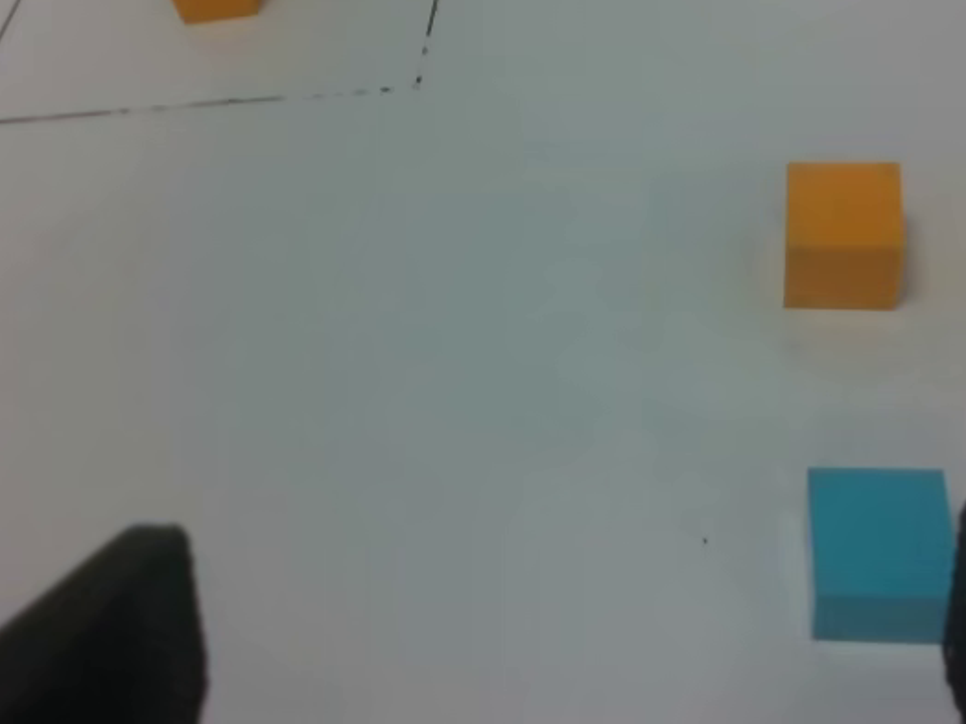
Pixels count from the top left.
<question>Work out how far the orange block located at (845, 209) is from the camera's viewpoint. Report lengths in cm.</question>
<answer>38</answer>
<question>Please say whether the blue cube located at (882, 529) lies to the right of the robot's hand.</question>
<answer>Yep</answer>
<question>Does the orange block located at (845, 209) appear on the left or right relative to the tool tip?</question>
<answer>right</answer>
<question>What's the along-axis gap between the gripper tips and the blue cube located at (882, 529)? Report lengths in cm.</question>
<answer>17</answer>
